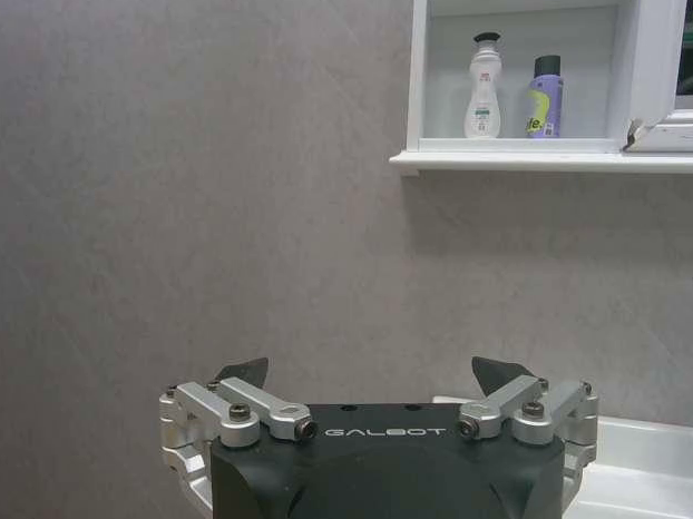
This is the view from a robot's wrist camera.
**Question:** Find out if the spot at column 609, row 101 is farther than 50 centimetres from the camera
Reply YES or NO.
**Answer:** YES.

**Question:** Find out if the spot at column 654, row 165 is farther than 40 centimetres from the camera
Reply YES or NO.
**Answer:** YES.

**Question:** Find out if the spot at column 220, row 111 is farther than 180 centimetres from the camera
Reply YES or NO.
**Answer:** NO.

